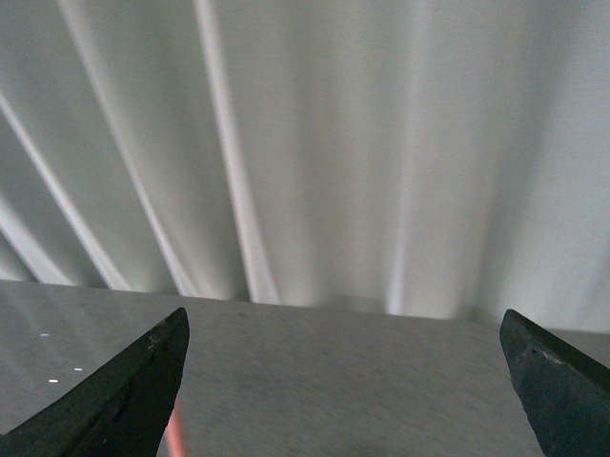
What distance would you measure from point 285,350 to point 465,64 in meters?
0.382

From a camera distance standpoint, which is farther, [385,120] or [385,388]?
[385,388]

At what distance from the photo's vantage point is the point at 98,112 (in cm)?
44.1

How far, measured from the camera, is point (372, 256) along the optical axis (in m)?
0.515

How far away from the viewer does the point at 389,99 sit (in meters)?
0.374

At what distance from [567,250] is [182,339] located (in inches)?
17.35

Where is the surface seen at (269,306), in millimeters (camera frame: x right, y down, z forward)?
(-54, 109, 567)

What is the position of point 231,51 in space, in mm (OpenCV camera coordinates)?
(-65, -158, 329)

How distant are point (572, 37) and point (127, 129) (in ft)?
1.397

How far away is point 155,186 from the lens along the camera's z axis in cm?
46.1

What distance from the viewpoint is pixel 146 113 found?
0.409 metres

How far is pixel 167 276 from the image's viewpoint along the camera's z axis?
0.609m

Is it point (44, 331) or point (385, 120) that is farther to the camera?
point (44, 331)

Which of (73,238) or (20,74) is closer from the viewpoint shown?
(20,74)

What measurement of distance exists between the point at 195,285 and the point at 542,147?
47.9cm

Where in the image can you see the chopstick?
(176,439)

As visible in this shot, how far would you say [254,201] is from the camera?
437 mm

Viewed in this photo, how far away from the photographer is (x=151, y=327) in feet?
1.862
